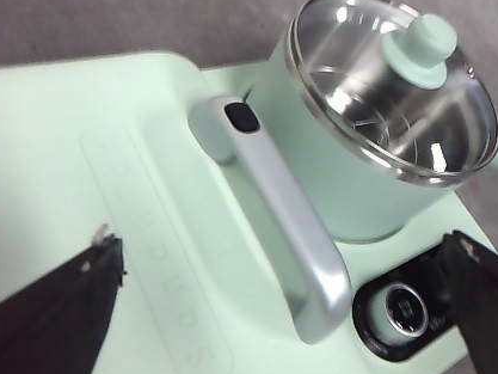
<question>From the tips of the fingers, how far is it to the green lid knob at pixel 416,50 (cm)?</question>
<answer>22.9 centimeters</answer>
